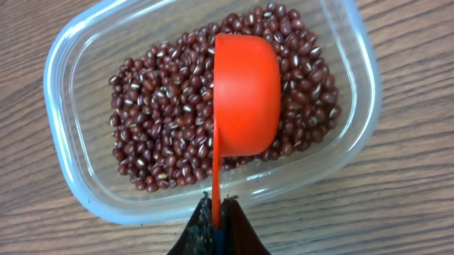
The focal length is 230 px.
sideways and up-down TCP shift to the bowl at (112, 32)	left by 99 mm, up by 63 mm
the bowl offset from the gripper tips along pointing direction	143 mm
